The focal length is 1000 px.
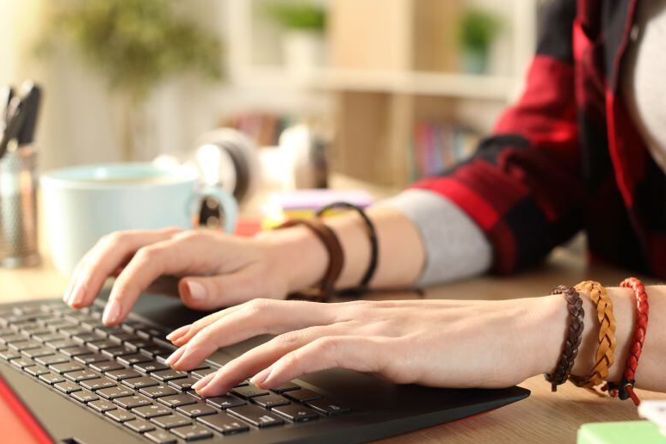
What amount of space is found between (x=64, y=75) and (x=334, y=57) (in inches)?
43.6

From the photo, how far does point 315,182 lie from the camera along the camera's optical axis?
4.46ft

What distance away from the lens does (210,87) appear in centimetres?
420

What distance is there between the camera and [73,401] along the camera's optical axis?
563mm

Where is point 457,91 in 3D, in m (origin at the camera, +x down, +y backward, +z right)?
(-0.42, -3.28, 0.40)

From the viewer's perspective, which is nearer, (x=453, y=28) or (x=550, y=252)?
(x=550, y=252)

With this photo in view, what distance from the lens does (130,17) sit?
3.60 m

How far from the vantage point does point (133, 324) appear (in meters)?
0.73

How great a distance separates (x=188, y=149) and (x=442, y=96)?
1.30 metres

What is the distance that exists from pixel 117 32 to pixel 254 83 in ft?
2.22

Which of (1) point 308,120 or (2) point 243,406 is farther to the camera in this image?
(1) point 308,120

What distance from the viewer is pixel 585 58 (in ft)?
3.26

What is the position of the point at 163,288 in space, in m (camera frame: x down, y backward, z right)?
(0.05, -0.80, -0.14)

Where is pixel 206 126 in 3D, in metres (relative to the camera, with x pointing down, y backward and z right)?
(-0.41, -4.27, -0.54)

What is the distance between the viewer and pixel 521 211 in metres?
1.00

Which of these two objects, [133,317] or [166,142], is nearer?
[133,317]

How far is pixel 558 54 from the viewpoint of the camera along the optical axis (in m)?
1.06

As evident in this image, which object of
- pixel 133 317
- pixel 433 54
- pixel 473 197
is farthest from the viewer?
pixel 433 54

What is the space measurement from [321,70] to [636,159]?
2.77 metres

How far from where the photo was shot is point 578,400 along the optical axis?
636mm

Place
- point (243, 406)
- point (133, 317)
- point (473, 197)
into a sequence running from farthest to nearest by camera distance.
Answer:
point (473, 197) → point (133, 317) → point (243, 406)

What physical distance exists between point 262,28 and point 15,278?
9.94 ft

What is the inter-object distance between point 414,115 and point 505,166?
246 cm
